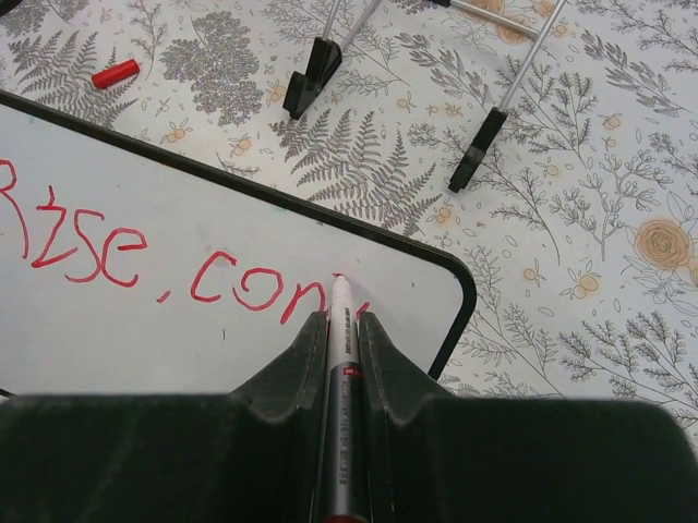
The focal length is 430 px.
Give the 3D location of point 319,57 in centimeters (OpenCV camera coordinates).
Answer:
(-2.5, -17.0, 34.6)

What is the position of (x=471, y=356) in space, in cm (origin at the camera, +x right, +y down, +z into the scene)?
(8.7, 6.4, 30.3)

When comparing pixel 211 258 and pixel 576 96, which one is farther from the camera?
pixel 576 96

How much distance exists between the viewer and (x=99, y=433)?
0.032 metres

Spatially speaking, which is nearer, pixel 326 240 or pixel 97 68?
pixel 326 240

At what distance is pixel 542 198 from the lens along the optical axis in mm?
332

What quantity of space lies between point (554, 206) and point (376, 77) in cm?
18.5

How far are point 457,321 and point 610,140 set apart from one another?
256mm

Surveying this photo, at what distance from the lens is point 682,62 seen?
358 mm

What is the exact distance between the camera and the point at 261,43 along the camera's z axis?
0.394 metres

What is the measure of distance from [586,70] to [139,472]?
437 millimetres

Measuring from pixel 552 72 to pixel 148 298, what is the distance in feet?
1.187

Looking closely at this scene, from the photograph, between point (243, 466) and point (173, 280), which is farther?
point (173, 280)

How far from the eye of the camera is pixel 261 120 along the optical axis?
0.370m

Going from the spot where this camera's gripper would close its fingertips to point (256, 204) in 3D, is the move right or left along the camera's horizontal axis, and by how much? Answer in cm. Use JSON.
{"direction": "left", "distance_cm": 3.9}

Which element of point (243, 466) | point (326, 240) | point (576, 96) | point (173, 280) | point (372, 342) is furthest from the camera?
point (576, 96)

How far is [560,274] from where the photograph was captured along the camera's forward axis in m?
0.315

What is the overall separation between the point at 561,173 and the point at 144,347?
0.321 m

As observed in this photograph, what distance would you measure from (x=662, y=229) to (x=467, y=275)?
0.232m

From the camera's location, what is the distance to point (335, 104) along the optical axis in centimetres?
37.0

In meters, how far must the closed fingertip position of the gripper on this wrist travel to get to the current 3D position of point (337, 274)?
0.047

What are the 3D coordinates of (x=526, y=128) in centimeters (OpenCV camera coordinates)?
(14.5, -11.4, 35.0)

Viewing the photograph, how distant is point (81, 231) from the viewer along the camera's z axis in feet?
0.711

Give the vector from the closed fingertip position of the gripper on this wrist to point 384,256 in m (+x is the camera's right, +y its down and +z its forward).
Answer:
(0.017, -0.023, 0.037)

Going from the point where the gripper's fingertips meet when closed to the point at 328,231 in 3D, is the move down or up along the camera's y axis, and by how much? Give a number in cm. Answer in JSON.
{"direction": "up", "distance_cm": 3.4}

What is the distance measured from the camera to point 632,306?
0.999 ft

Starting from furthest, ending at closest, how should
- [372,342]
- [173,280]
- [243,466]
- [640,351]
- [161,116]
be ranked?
[161,116], [640,351], [173,280], [372,342], [243,466]
